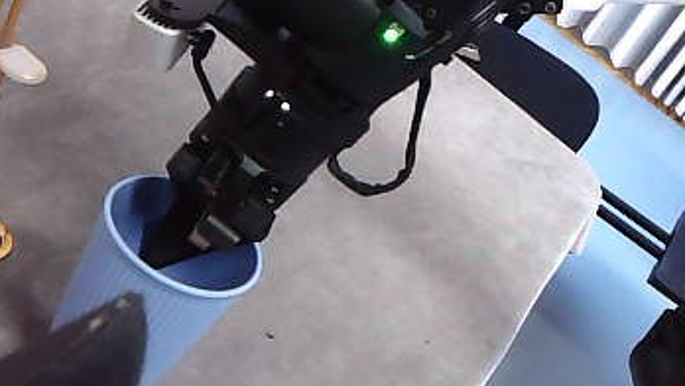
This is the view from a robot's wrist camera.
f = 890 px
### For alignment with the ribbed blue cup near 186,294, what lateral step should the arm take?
Left: 116 millimeters

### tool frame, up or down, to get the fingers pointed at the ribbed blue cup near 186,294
Down

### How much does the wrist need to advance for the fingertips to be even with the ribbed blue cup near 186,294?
About 231 millimeters

